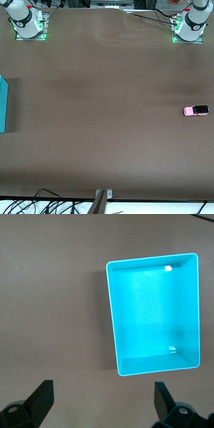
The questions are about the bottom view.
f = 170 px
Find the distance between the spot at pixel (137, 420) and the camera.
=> 63.4 centimetres.
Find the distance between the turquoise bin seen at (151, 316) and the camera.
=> 56.3 centimetres.
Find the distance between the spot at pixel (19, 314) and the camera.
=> 57.7 centimetres.
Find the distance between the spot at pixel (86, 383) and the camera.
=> 61.3 centimetres.
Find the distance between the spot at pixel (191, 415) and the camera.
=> 9.8 centimetres.
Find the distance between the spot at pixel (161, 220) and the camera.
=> 51.4 centimetres.
